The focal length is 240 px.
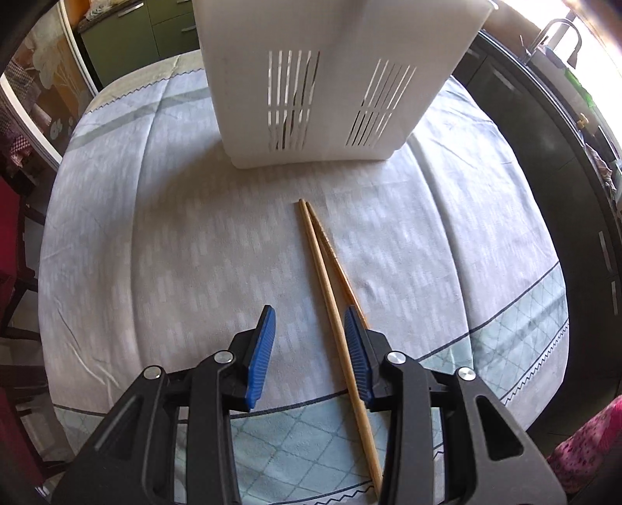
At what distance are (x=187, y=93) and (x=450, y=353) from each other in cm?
34.2

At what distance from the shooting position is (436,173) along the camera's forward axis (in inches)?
7.45

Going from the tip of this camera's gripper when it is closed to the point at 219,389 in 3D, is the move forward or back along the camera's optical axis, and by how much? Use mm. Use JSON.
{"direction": "back", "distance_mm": 68}

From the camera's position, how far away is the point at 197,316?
5.24 inches

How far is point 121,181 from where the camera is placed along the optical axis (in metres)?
0.152

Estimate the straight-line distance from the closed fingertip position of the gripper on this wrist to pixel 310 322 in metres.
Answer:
0.012

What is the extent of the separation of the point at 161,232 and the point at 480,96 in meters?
0.917

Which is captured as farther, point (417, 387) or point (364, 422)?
point (364, 422)

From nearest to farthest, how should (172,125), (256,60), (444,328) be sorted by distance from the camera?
(256,60) → (444,328) → (172,125)

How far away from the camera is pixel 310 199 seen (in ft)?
0.539

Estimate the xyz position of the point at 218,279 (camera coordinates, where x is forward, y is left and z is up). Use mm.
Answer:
(141, 56, -16)

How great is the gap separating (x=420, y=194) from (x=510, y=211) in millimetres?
136

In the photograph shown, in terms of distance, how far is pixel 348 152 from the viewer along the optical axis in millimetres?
166

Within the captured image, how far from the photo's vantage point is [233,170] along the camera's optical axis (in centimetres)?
16.5

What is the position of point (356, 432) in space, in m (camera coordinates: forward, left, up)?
(0.122, -0.031, -0.116)

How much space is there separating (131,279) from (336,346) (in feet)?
0.478

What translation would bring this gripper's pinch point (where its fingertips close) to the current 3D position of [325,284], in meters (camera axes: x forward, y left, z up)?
(0.015, -0.010, 0.016)

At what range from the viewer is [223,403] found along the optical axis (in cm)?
6.0

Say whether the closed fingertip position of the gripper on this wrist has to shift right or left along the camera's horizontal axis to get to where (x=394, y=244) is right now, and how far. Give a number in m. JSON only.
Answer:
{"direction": "right", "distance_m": 0.061}

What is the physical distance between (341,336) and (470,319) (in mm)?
108

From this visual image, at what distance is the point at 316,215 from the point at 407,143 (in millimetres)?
123

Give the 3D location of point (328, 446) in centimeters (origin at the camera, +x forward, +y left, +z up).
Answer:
(11.7, -1.2, -12.4)

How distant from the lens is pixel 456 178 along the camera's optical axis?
19.2 centimetres

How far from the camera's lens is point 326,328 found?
141 mm

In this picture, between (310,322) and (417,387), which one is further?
(310,322)

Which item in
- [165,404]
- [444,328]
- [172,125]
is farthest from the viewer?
[172,125]

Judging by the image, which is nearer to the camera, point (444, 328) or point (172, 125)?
point (444, 328)
